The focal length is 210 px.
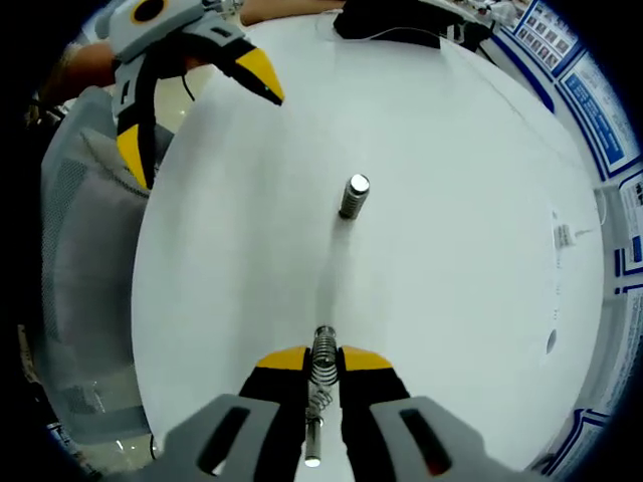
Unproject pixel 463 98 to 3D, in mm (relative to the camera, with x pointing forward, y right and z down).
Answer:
(215, 218, -236)

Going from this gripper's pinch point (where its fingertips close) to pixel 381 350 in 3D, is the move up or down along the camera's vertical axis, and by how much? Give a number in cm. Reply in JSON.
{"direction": "down", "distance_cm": 2.5}

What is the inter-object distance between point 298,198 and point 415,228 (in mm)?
107

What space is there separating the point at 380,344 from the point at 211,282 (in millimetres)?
155

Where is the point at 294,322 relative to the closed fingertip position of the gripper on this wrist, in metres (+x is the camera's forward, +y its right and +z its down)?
(0.037, -0.029, -0.002)

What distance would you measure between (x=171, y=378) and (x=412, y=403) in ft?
0.760

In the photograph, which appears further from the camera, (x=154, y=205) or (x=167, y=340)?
(x=154, y=205)

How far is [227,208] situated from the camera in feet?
0.576

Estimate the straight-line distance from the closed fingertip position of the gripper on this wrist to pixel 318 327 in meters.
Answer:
0.036

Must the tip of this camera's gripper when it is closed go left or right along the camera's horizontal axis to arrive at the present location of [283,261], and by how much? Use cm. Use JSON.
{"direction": "left", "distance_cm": 3.8}

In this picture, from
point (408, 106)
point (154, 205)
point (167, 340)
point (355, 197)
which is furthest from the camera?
point (408, 106)

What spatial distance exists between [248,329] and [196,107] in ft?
0.924

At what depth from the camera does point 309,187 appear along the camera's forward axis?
0.181 m

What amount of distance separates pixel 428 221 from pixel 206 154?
0.776 ft

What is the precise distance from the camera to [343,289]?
0.551ft

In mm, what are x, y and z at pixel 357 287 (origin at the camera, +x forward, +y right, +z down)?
(168, 26, 32)

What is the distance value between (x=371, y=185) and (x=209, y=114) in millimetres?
215

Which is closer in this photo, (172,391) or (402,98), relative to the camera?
(172,391)

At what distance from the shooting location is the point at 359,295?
168mm

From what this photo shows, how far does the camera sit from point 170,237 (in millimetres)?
170

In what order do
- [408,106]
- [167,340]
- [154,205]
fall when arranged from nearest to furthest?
[167,340] < [154,205] < [408,106]

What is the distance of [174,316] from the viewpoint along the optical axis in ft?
0.519

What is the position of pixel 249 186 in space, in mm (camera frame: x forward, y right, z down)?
(179, -70, -57)

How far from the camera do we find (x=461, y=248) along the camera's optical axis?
0.177 meters

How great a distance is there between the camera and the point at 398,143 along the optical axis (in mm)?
192

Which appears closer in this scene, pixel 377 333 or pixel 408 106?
pixel 377 333

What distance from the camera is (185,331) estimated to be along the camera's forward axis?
15.7 cm
